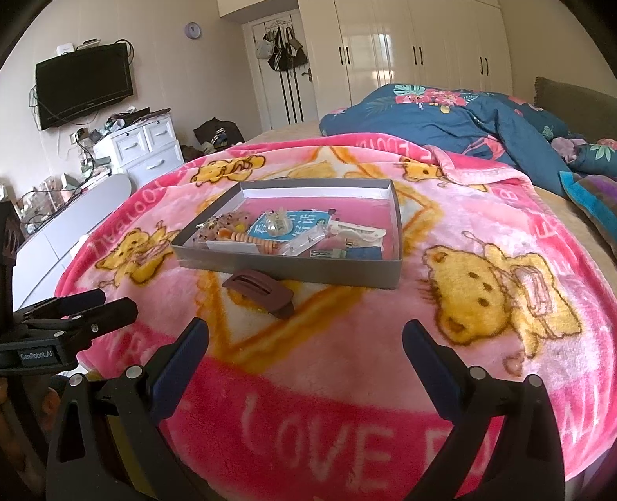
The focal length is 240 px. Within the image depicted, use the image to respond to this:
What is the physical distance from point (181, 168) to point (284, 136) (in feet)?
2.252

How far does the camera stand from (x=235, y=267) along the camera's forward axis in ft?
0.936

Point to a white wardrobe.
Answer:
[417,49]

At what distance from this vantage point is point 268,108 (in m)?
3.073

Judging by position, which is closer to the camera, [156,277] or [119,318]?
[119,318]

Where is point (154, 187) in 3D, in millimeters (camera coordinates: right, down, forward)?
(-427, -179, 555)

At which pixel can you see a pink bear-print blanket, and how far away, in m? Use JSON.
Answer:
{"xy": [445, 240], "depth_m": 0.293}

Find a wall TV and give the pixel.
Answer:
(85, 82)

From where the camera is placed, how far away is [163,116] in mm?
1248

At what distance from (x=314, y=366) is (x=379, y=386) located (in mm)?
56

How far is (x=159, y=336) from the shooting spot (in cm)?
21.2

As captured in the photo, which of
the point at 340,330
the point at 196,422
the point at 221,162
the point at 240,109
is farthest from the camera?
the point at 240,109

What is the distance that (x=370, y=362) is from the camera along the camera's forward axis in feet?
0.580

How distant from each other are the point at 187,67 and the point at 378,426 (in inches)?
108.49

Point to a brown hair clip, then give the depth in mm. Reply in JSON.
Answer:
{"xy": [261, 291], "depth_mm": 243}

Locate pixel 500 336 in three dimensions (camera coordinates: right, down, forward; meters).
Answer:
(0.181, 0.079, 0.161)

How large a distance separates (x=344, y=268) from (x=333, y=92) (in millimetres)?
2730

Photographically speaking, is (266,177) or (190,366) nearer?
(190,366)

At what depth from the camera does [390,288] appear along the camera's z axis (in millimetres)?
245

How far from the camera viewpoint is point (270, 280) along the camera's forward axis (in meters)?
0.244

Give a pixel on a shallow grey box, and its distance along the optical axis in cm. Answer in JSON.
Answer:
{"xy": [292, 268], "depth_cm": 25.8}

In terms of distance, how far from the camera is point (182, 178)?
0.611 meters
